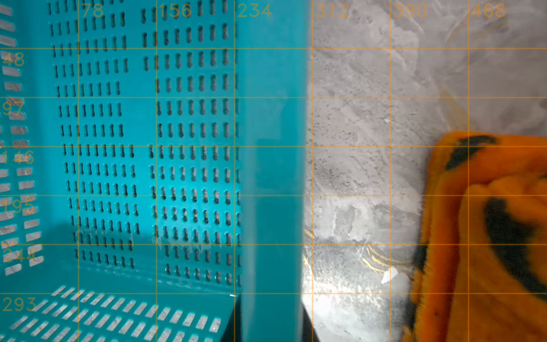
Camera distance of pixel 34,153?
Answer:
154 millimetres
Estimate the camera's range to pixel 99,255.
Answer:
170 millimetres
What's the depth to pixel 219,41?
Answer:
119 millimetres
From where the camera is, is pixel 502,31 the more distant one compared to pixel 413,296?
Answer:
no
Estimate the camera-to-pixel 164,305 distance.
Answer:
134 millimetres
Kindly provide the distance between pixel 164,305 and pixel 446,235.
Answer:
164 millimetres
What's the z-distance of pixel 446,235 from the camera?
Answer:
109 millimetres
